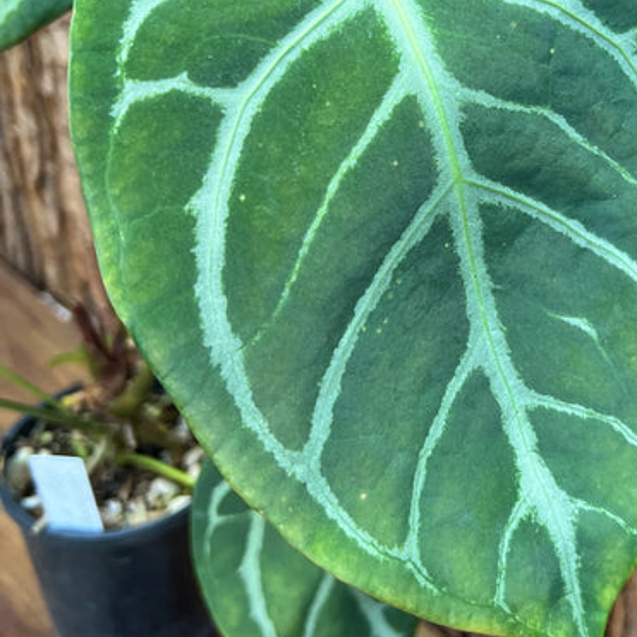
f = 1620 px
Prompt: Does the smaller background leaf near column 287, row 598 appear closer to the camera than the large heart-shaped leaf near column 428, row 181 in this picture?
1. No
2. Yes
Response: 1.

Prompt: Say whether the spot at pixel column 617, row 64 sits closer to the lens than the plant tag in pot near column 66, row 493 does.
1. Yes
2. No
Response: 1.

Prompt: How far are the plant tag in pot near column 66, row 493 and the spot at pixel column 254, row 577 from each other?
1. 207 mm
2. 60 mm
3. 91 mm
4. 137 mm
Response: 3.

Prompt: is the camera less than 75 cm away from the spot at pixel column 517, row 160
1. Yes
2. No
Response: 1.

